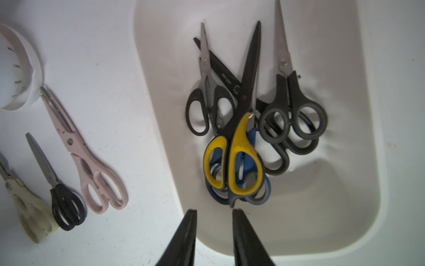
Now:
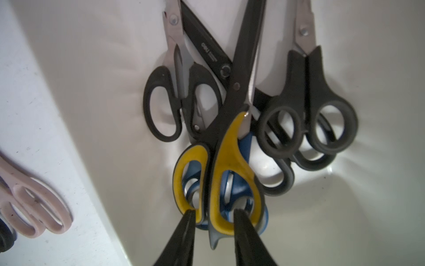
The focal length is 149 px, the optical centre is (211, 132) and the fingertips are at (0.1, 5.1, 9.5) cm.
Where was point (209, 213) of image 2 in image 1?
[228, 182]
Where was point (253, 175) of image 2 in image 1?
[256, 153]
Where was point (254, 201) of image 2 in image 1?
[259, 171]
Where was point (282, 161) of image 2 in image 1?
[278, 147]
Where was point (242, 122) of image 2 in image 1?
[248, 120]
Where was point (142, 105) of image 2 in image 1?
[184, 113]
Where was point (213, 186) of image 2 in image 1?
[230, 163]
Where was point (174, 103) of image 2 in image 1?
[204, 111]
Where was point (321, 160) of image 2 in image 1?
[308, 147]
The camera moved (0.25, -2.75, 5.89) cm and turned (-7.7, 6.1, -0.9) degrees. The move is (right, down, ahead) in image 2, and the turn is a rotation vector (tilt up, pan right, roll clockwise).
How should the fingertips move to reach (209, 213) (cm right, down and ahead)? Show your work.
In image 1: (228, 182)
Lens distortion: small
With the camera's turn undone = (228, 182) rotated by (7.7, -6.1, 0.9) degrees = (211, 160)
Disparity in y = 160 − 213 = -53 px
Pixels from centre = 160 − 132 = 28 px
Depth = (focal length × move down − pixels from centre × move ahead) ÷ disparity = (149 × (-2.75) − 28 × 5.89) ÷ (-53) = (-409.75 − 164.92) ÷ (-53) = -574.67 ÷ (-53) = 10.8 cm
Right of the camera ≈ -0.1 cm
Down from the camera ≈ 5.5 cm
From the fingertips = (right, down, depth) − fingertips = (-0.1, 5.5, 10.8) − (0.1, 5.1, 9.5) = (-0.2, 0.4, 1.3) cm
Would the fingertips close on that exact spot? maybe
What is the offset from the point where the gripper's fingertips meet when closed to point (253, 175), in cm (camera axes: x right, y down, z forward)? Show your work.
In image 1: (256, 153)
Lens distortion: small
With the camera's turn undone = (256, 153) rotated by (7.7, -6.1, 0.9) degrees = (239, 133)
Disparity in y = 133 − 175 = -42 px
Pixels from centre = 133 − 132 = 1 px
Depth = (focal length × move down − pixels from centre × move ahead) ÷ disparity = (149 × (-2.75) − 1 × 5.89) ÷ (-42) = (-409.75 − 5.89) ÷ (-42) = -415.64 ÷ (-42) = 9.9 cm
Right of the camera ≈ 2.8 cm
Down from the camera ≈ 2.7 cm
From the fingertips = (right, down, depth) − fingertips = (2.8, 2.7, 9.9) − (0.1, 5.1, 9.5) = (2.7, -2.4, 0.4) cm
Would the fingertips close on that exact spot? no
